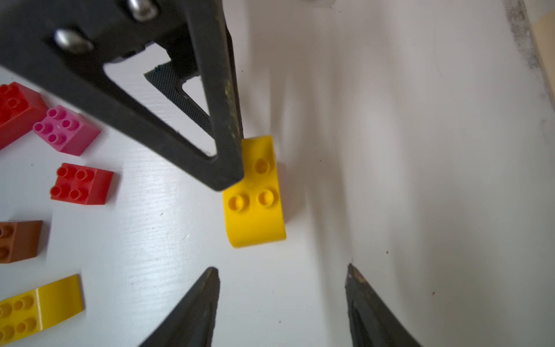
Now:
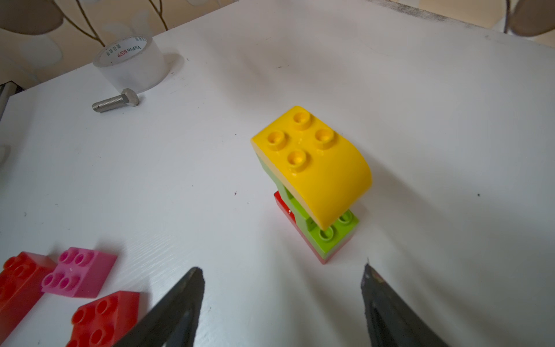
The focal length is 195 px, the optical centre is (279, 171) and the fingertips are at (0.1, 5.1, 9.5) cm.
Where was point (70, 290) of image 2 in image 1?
[57, 145]
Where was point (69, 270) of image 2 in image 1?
[57, 127]
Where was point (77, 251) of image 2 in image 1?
[65, 113]
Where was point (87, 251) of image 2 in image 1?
[73, 117]
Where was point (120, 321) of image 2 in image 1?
[94, 190]
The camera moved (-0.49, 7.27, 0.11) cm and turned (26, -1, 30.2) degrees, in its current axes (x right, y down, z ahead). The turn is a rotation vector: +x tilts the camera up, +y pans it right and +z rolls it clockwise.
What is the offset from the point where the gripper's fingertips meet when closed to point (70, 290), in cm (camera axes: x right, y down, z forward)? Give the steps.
Same point in image 1: (57, 145)
Lens distortion: small, but non-square pixels can throw off triangulation
Estimated depth ≈ 15.0 cm
Right of the camera ≈ -16.2 cm
Down from the camera ≈ 8.6 cm
From the fingertips = (right, down, depth) - fingertips = (-16.2, 8.6, 15.0) - (0.1, 5.1, 9.5) = (-16.3, 3.5, 5.5) cm
Is that point where the fingertips would close? no
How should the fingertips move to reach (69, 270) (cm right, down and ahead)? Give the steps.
Same point in image 1: (57, 127)
Lens distortion: small, but non-square pixels can throw off triangulation
Estimated depth ≈ 15.8 cm
Right of the camera ≈ -17.1 cm
Down from the camera ≈ 7.5 cm
From the fingertips = (right, down, depth) - fingertips = (-17.1, 7.5, 15.8) - (0.1, 5.1, 9.5) = (-17.2, 2.4, 6.3) cm
Is that point where the fingertips would close? no
